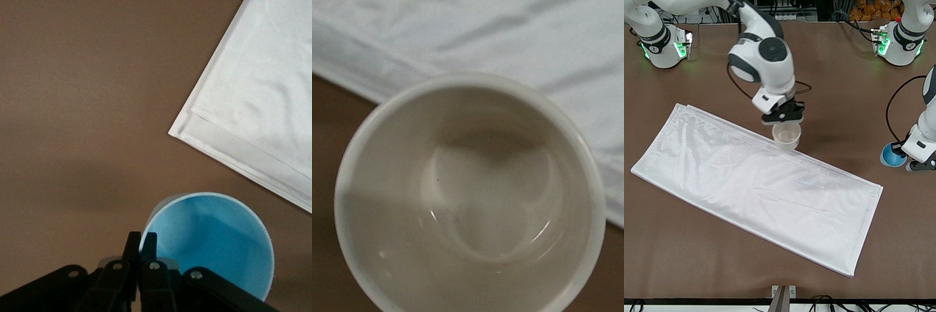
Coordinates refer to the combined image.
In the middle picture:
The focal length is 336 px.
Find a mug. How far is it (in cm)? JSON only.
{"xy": [469, 209], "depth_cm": 20.0}
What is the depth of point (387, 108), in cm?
11.8
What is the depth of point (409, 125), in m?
0.139
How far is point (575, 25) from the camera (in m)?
0.277
